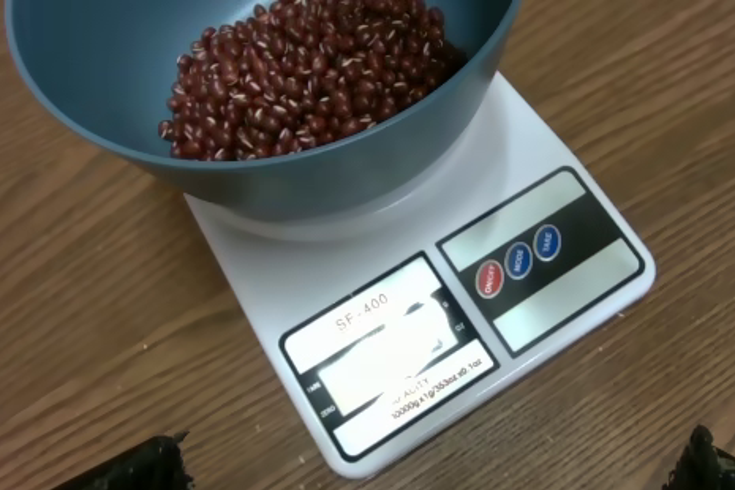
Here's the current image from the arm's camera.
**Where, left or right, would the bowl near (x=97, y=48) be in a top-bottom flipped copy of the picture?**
left

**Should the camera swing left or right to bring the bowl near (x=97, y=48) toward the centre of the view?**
left

